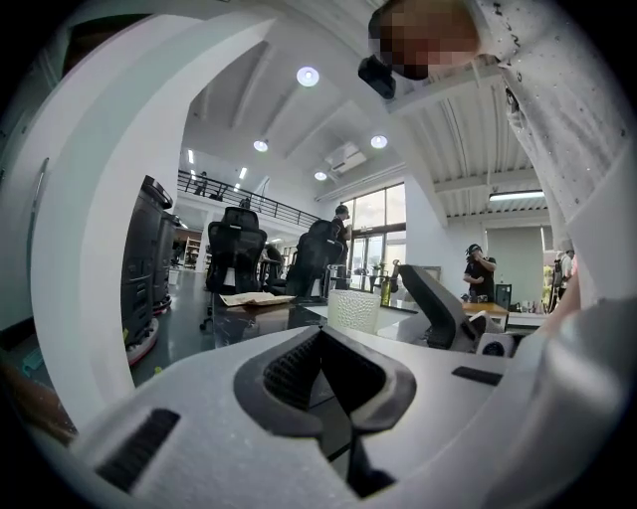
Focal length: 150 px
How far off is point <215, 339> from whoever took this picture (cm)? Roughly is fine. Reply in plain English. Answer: Close to 19 cm.
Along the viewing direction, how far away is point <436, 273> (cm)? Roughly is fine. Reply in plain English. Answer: Roughly 281 cm from the viewpoint.
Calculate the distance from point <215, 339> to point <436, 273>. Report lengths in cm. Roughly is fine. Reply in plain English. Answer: Approximately 380 cm.
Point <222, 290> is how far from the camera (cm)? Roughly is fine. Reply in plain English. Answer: Roughly 110 cm from the viewpoint.
